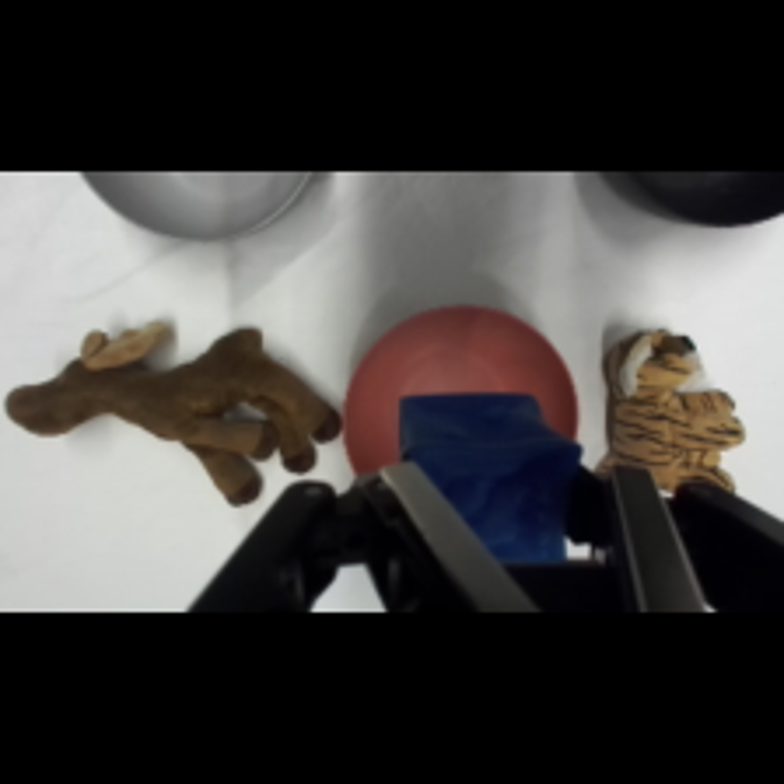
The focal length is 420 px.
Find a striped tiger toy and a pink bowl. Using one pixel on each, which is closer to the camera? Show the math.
Striped tiger toy: pixel (666, 414), depth ≈ 32.3 cm
Pink bowl: pixel (453, 372), depth ≈ 36.2 cm
Depths: 32.3 < 36.2
Closer to the camera: striped tiger toy
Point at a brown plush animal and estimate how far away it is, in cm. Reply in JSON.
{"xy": [183, 397], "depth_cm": 31.2}
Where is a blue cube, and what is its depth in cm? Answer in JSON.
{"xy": [488, 470], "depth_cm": 12.2}
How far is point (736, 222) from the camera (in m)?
0.29
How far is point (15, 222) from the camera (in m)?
0.34
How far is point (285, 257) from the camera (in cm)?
34.7
